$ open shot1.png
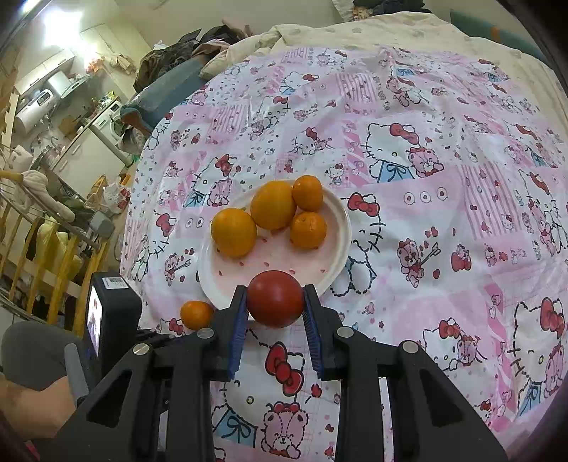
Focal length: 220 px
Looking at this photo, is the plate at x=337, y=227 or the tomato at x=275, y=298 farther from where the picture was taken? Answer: plate
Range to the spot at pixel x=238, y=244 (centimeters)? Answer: 26.4
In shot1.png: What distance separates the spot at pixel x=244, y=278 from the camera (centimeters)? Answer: 27.2
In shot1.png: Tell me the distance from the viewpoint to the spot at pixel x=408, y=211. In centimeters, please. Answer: 21.9
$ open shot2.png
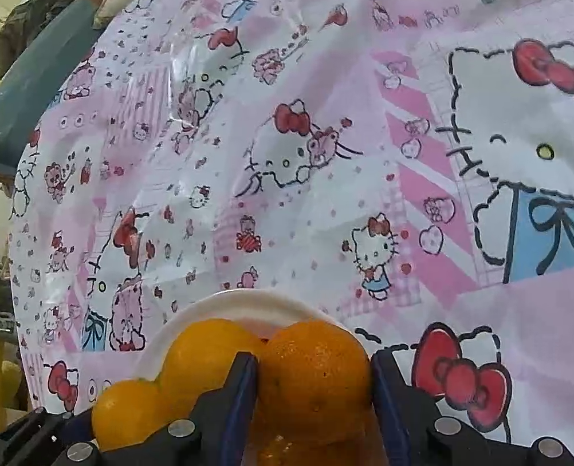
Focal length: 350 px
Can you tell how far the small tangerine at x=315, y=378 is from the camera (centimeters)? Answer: 10.0
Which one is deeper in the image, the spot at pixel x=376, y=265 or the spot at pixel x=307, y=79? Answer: spot at pixel x=307, y=79
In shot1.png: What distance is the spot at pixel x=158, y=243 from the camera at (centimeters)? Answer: 33.7
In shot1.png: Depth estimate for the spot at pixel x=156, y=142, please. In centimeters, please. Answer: 45.8
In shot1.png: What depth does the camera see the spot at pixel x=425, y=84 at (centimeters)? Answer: 30.2
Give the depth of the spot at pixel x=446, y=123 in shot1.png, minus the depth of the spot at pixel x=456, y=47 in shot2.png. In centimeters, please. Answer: 6.1
